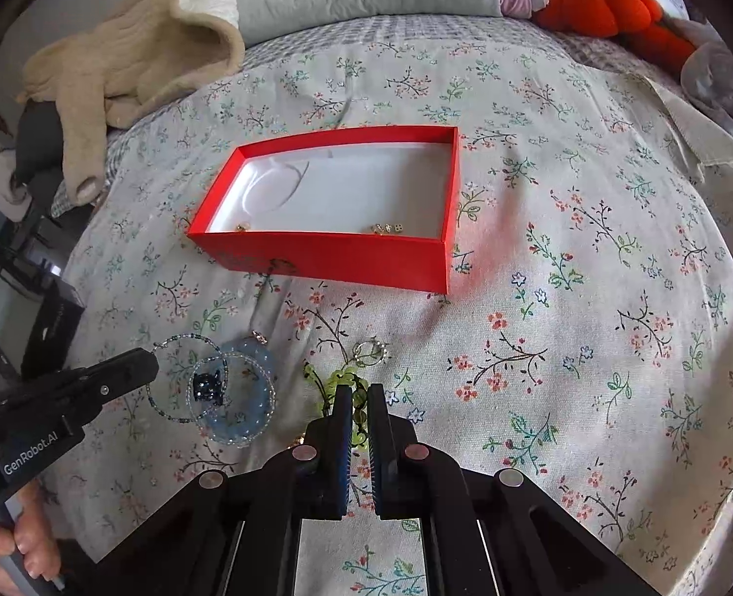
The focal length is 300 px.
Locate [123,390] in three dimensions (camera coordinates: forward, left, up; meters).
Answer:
(0.119, 0.130, -0.047)

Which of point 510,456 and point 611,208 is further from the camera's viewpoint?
point 611,208

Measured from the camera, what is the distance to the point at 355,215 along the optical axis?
0.180m

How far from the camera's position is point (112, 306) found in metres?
0.258

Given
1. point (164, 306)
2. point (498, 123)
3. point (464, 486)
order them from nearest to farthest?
point (464, 486)
point (164, 306)
point (498, 123)

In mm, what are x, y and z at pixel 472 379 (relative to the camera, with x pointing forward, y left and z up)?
(159, -59, -45)

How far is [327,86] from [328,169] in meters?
0.227

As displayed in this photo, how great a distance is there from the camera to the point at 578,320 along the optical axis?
0.157 m

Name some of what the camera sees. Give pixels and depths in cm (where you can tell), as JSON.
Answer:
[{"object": "beige blanket", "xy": [128, 62]}, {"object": "green bead bracelet", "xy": [361, 417]}, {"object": "dark charm", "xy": [207, 388], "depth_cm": 19.5}, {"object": "silver ring", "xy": [369, 351]}, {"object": "thin blue-green beaded bracelet", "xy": [161, 404]}, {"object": "pale blue bracelet", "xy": [253, 403]}]

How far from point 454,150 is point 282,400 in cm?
18.1

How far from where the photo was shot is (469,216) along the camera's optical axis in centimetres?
20.6

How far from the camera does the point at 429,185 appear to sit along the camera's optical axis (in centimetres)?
16.9

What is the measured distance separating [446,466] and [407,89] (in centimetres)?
38.2

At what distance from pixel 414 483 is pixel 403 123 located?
305 mm

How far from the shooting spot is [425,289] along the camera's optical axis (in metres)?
0.184

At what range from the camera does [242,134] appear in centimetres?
36.2

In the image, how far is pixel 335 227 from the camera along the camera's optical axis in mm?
181

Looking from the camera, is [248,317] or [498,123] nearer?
[248,317]
